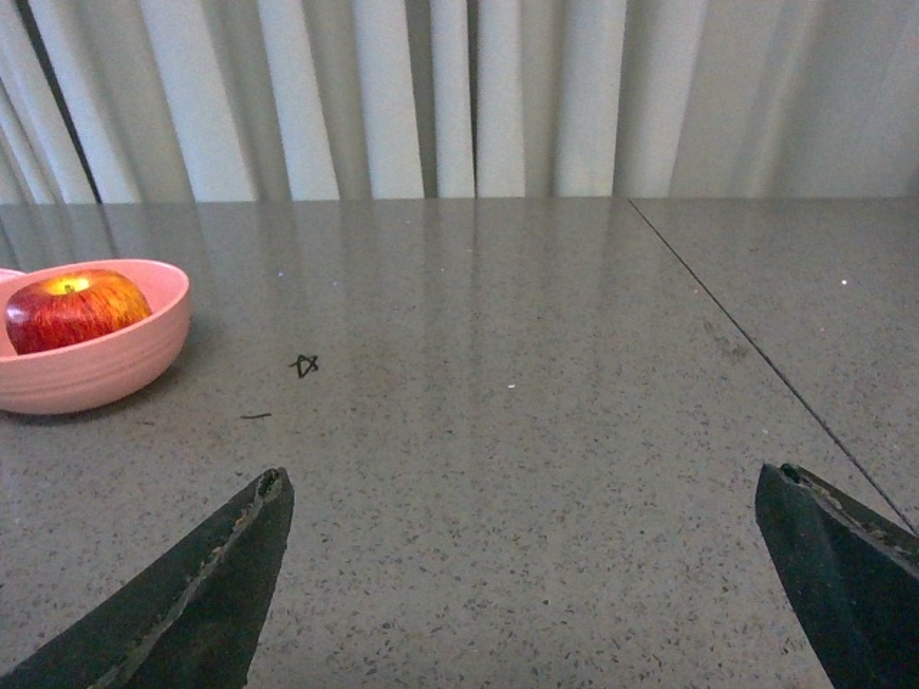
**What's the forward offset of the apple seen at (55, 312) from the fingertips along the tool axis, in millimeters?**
Moving straight along its axis, the tool tip reaches the level of the apple seen at (55, 312) after 218 mm.

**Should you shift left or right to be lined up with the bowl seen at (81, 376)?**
The side of the gripper that the bowl seen at (81, 376) is on is the left.

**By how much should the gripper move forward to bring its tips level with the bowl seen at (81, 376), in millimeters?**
The forward offset of the bowl seen at (81, 376) from the gripper's fingertips along the approach axis is 175 mm.

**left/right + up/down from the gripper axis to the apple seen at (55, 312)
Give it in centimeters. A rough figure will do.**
In the tool frame, pointing the fingers straight at the apple seen at (55, 312) calls for a shift of 24 cm to the left and 7 cm down.

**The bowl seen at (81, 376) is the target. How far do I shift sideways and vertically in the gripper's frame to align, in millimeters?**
In gripper coordinates, pointing the fingers straight at the bowl seen at (81, 376) calls for a shift of 208 mm to the left and 91 mm down.

